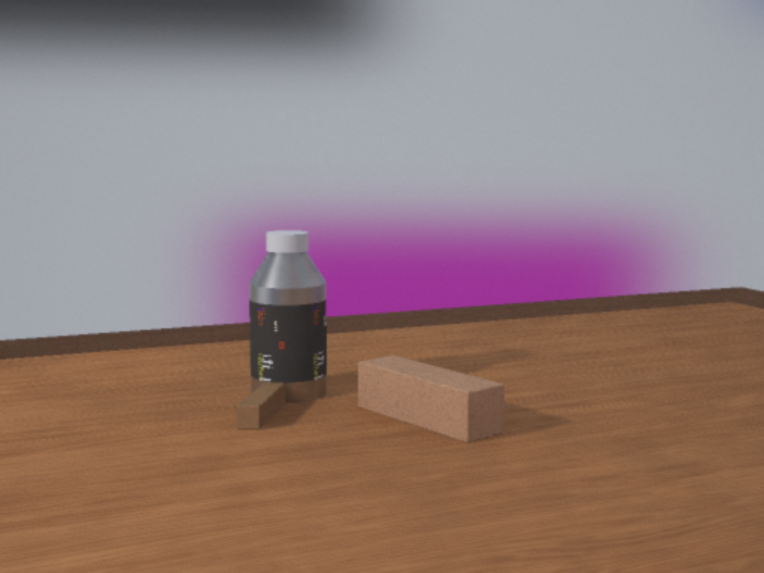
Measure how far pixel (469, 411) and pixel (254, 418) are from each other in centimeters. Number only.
14.0

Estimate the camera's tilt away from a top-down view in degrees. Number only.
81

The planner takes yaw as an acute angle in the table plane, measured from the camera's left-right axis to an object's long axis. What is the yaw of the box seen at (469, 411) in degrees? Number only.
49

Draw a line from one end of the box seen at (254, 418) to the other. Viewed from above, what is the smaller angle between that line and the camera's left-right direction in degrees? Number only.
79

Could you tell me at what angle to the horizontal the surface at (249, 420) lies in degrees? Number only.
90

